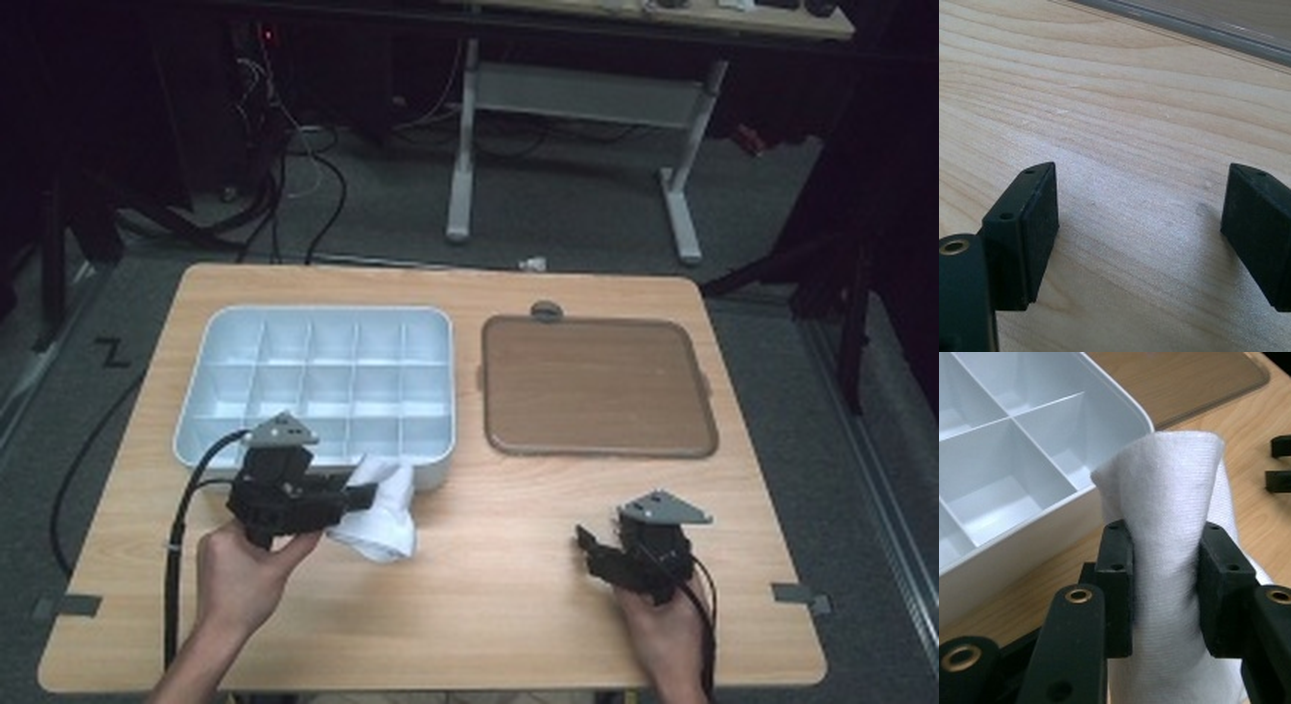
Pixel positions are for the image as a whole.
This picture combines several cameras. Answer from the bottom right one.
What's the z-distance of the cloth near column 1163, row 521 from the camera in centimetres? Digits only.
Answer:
9.2
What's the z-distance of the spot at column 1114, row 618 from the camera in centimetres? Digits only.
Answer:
8.0
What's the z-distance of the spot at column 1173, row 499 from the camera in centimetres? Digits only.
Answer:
9.1
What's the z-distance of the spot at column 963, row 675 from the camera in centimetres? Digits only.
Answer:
5.5
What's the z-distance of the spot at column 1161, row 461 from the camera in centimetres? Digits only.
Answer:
9.1
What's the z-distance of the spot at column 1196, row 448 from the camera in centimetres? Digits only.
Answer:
9.2
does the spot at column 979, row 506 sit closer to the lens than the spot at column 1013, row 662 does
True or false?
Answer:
false
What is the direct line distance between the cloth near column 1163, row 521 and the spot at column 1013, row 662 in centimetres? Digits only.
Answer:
5.3
